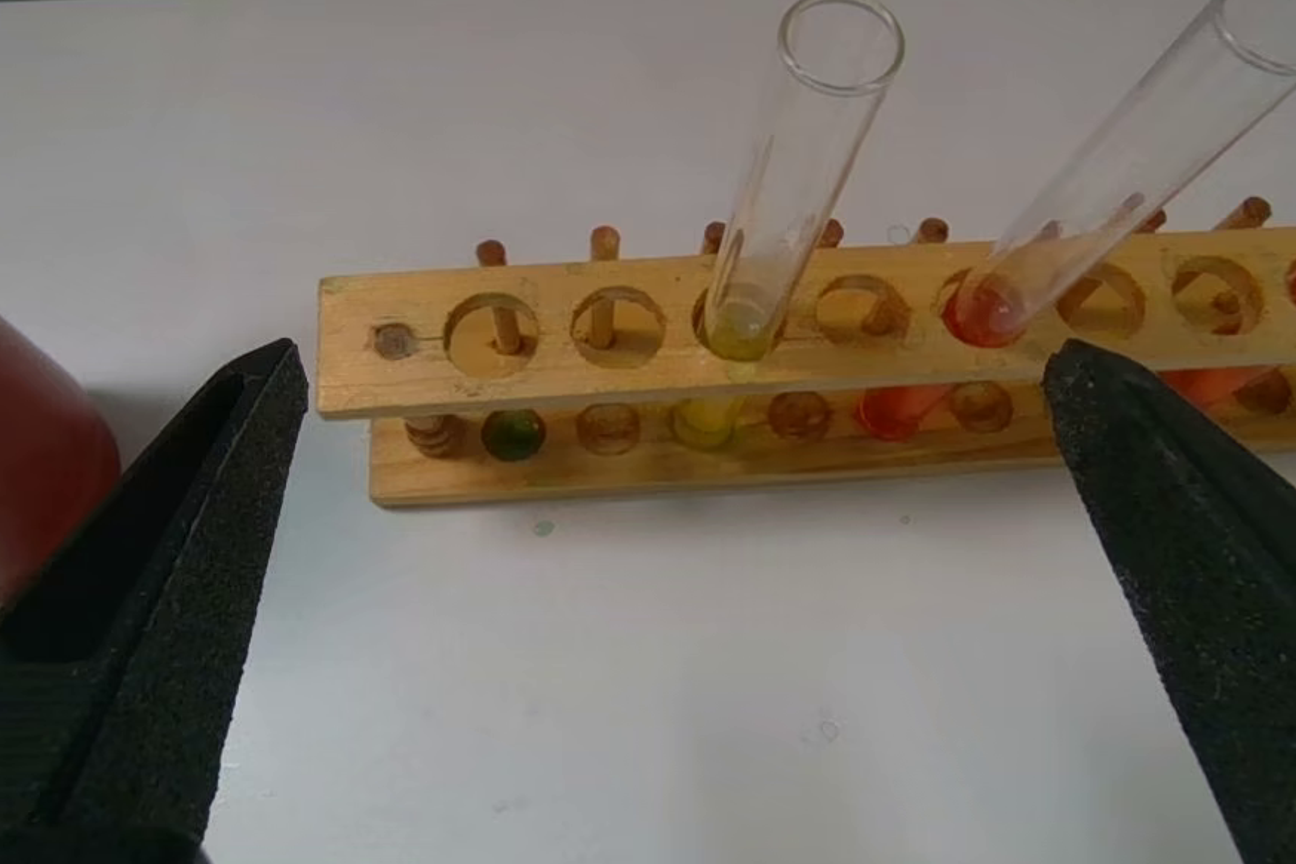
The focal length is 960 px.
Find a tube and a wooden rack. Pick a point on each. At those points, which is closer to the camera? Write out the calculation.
Tube: at (1258, 42), depth ≈ 14.0 cm
Wooden rack: at (1185, 306), depth ≈ 24.4 cm
Comparison: 14.0 < 24.4
Answer: tube
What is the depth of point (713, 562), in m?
0.300
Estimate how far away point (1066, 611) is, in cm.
29.5
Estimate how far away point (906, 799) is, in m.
0.273
